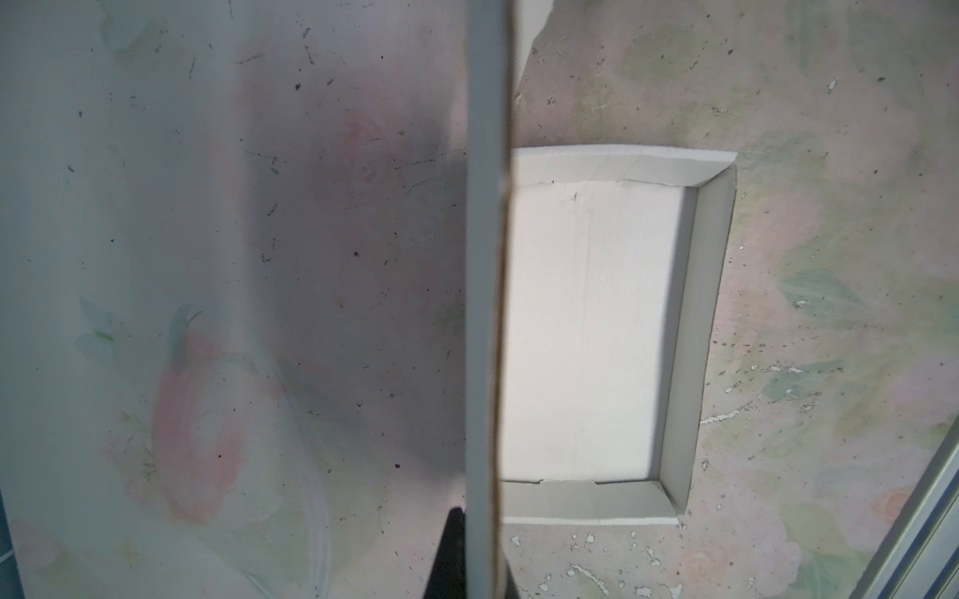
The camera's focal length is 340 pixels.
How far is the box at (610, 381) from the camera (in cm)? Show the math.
Real size ≈ 21.8 cm
Edges: (603, 524), (623, 145)
Size in the image = √((623 - 603)² + (524 - 145)²) = 380 px
Depth = focal length · real size / size in the image = 340 · 21.8 / 380 = 19.5 cm
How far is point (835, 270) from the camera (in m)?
0.201
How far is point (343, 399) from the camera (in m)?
0.251
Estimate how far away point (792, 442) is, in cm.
22.9
